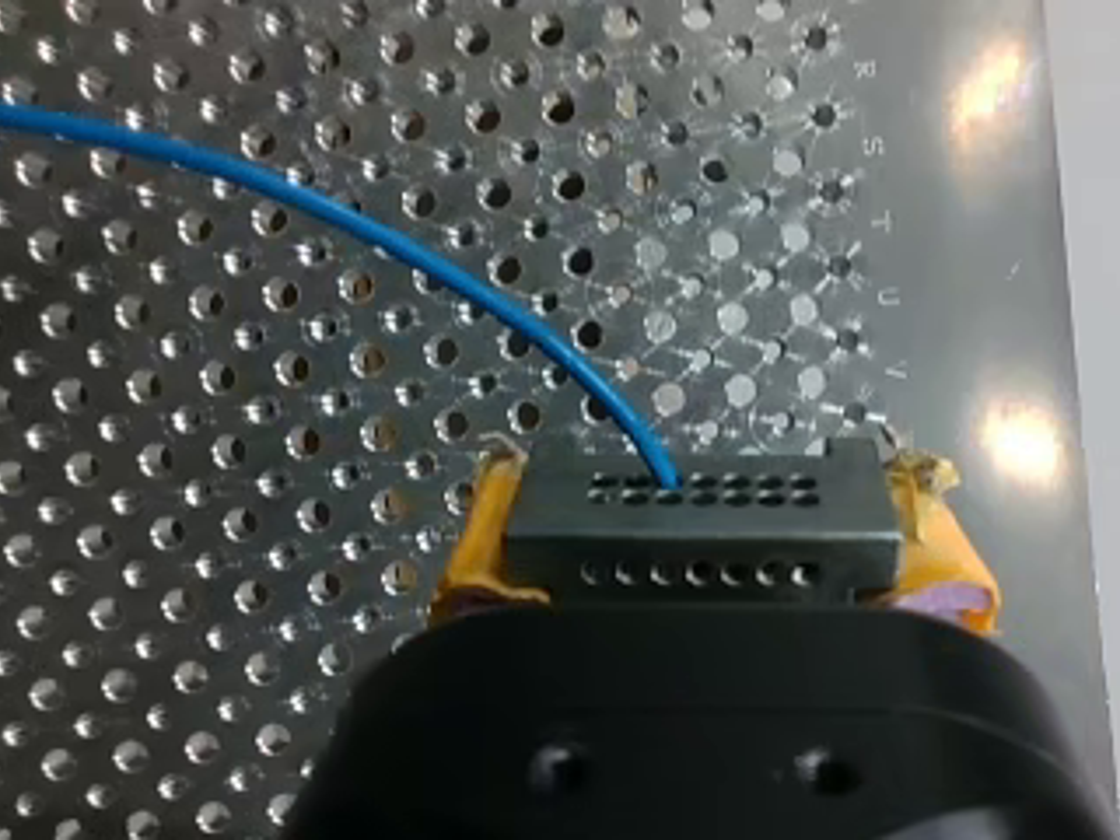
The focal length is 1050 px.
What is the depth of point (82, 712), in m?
0.297
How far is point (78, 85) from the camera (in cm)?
28.3
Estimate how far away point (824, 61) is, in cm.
29.2
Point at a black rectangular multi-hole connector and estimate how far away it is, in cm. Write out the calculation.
Position in the image: (771, 530)
Endpoints: (509, 519), (894, 519)
Size in the image = 894 − 509 = 385 px
Real size ≈ 4.1 cm
Depth = focal length × real size ÷ size in the image = 1050 × 4.1 ÷ 385 = 11.2 cm
